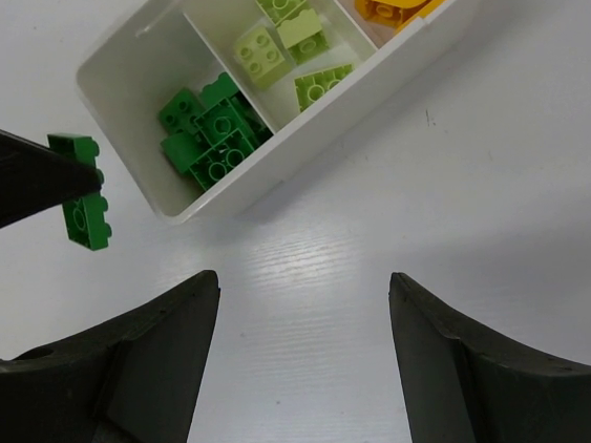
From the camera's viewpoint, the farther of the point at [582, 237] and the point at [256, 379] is the point at [256, 379].
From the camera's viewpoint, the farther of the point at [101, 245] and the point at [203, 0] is the point at [203, 0].
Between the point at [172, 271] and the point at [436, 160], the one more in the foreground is the point at [436, 160].
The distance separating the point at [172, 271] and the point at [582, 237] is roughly 32.8 cm.
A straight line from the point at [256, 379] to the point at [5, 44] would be 41.7 cm long.
